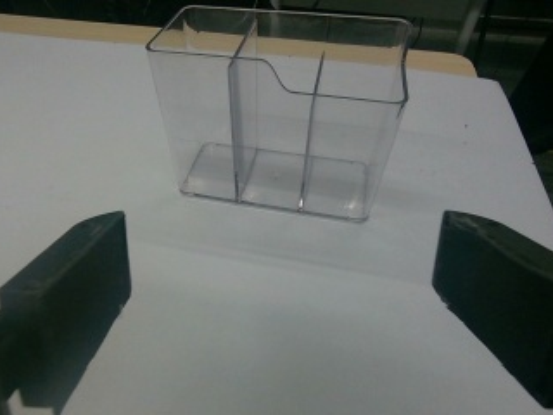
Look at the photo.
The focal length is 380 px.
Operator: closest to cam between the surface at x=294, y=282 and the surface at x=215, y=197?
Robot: The surface at x=294, y=282.
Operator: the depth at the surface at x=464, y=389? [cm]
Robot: 18 cm.
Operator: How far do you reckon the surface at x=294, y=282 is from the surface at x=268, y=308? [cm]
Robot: 2 cm.
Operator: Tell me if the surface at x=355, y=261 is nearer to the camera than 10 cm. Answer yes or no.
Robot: No.
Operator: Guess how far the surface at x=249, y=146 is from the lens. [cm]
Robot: 21 cm.
